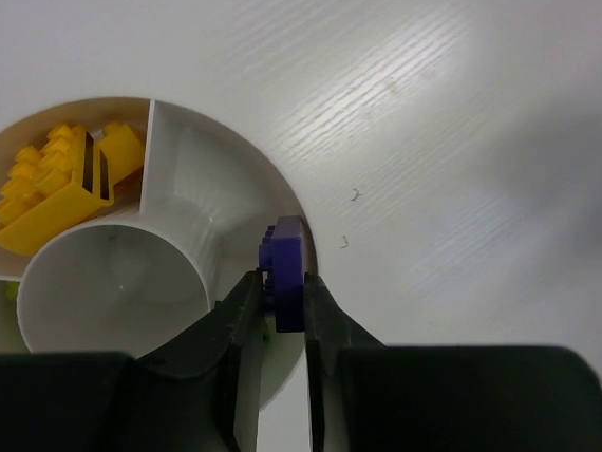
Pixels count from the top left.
1. Guess how far pixel 544,195 is from the lens.
about 28.2 centimeters
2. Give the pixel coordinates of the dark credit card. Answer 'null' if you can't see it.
null
3. Estimate the camera's range to pixel 23,87.
about 22.8 centimeters
